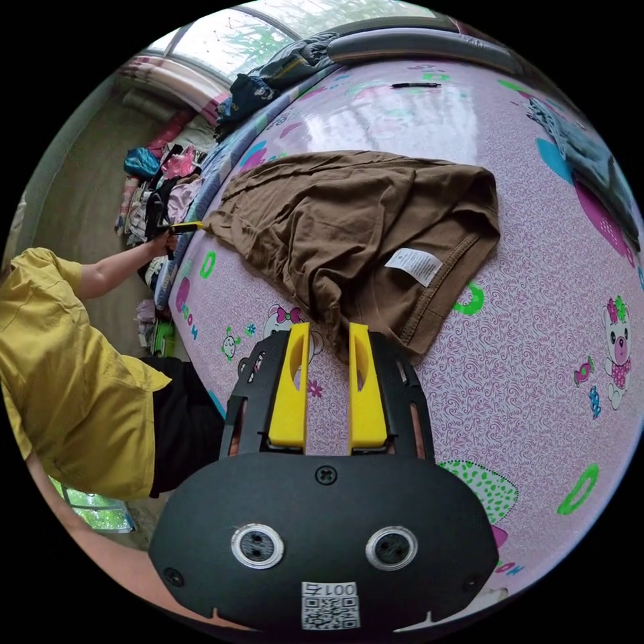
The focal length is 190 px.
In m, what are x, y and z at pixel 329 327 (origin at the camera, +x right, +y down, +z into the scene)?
(0.007, -0.002, 0.198)

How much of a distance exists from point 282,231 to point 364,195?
0.414 feet

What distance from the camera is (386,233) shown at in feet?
0.668

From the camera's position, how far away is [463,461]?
13.2cm

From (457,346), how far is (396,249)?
0.128 metres

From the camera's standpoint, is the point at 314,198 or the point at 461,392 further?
the point at 314,198

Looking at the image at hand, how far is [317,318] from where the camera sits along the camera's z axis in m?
0.214

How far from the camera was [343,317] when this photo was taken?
0.656ft

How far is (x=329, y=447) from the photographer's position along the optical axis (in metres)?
0.213

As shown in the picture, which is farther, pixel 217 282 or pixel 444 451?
pixel 217 282

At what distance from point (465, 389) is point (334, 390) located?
14.7cm

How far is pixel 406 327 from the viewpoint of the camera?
184 mm

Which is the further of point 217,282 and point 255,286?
point 217,282

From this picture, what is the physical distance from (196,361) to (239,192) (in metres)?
0.515

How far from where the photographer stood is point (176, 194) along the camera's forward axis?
650mm

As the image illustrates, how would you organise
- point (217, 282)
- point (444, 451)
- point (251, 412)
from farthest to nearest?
point (217, 282)
point (444, 451)
point (251, 412)

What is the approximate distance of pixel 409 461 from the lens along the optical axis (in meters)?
0.046

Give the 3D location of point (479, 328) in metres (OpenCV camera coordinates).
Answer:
(0.157, -0.001, 0.151)

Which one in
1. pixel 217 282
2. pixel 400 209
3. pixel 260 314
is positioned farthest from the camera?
pixel 217 282

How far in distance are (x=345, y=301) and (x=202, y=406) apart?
17.95 inches

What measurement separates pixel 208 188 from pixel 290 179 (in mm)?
530

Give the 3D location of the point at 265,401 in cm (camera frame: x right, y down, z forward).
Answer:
(-2.3, 2.9, 7.1)

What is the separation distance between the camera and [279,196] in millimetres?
334
